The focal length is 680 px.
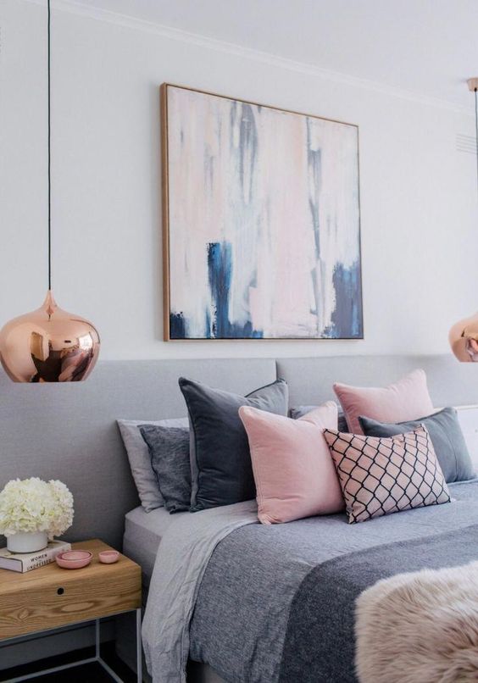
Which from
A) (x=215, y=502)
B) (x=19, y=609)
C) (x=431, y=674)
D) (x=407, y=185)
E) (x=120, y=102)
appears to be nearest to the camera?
(x=431, y=674)

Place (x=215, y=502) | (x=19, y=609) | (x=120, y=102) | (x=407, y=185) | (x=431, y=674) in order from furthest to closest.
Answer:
(x=407, y=185)
(x=120, y=102)
(x=215, y=502)
(x=19, y=609)
(x=431, y=674)

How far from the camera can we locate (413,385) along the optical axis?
3.13 metres

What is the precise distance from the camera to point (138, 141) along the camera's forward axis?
2.89 m

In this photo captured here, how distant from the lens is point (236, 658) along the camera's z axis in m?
1.87

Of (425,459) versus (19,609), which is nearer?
(19,609)

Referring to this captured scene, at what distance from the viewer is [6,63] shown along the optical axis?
2615mm

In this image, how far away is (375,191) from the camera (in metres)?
3.61

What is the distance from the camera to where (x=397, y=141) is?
146 inches

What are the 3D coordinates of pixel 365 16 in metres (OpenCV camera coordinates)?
(0.54, -1.37, 2.89)

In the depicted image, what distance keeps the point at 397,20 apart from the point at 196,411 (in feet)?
6.18

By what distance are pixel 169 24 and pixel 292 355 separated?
1569 millimetres

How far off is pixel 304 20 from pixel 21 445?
209 cm

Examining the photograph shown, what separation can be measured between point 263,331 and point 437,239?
1338 mm

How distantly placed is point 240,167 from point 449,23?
109cm

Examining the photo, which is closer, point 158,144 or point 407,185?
point 158,144

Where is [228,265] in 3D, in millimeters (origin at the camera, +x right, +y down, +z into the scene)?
(-47, -340, 3059)

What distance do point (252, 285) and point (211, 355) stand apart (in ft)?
1.25

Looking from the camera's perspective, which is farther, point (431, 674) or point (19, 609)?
point (19, 609)

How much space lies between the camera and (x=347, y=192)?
347 cm

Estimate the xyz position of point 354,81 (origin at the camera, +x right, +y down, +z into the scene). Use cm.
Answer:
(60, -135, 355)

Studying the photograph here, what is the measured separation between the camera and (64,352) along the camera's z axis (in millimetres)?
2105

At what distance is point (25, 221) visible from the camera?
8.61ft
